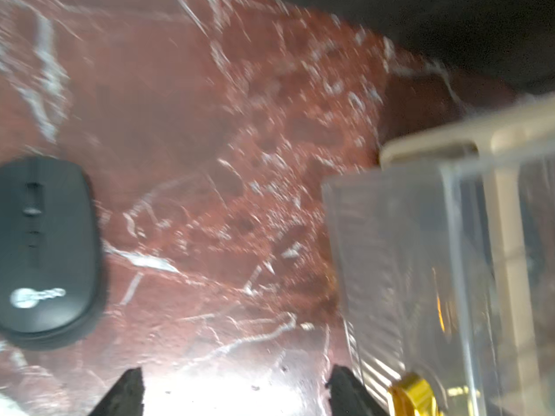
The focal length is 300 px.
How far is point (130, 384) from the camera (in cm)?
8.5
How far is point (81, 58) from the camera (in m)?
0.179
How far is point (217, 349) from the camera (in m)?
0.209
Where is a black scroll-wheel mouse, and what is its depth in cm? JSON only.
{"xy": [38, 241], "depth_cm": 15.0}
